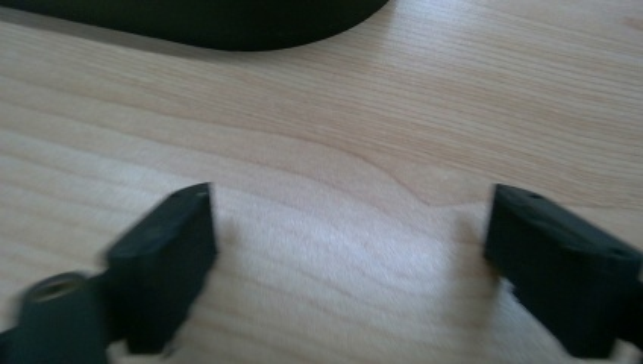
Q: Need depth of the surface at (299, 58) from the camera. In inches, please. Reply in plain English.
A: The surface at (299, 58) sits about 5.3 in away.
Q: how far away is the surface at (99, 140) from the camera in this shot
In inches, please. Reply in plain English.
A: It's about 4.7 in away.
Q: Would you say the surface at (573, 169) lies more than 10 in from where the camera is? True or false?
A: False.
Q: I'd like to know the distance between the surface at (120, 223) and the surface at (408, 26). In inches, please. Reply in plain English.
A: My estimate is 5.3 in.
